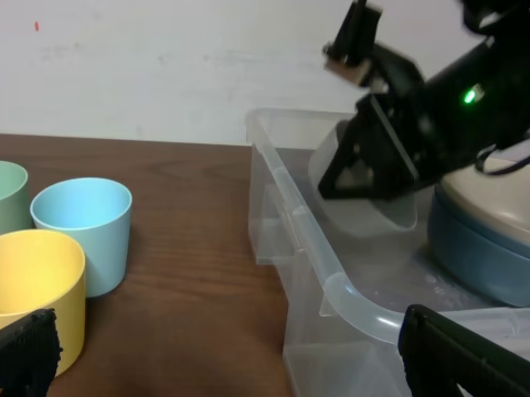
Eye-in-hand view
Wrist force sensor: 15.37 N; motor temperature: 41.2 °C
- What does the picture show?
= A black robotic gripper holds a pale cup over a clear plastic bin with bowls in it, while green, light blue and yellow cups stand to the left.
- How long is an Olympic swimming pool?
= 50 metres
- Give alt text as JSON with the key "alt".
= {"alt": "Robot gripper holding a pale cup above a clear plastic bin, with colourful cups on a brown table"}
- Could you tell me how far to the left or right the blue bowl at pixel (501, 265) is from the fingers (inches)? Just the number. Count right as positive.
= 9.3
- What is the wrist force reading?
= 15.37 N
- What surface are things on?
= A dark brown wooden tabletop
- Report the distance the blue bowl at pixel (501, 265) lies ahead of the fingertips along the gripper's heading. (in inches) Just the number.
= 6.9
